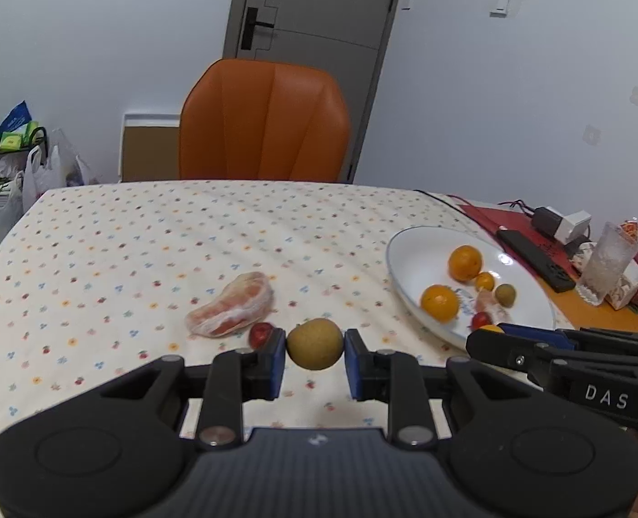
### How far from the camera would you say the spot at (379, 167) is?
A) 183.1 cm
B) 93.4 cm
A) 183.1 cm

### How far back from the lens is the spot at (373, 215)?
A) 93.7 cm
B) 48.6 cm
B) 48.6 cm

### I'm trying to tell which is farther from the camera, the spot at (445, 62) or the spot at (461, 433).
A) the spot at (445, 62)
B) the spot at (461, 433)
A) the spot at (445, 62)

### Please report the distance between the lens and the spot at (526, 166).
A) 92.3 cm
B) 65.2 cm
A) 92.3 cm

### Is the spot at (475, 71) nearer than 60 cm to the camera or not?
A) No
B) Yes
A) No

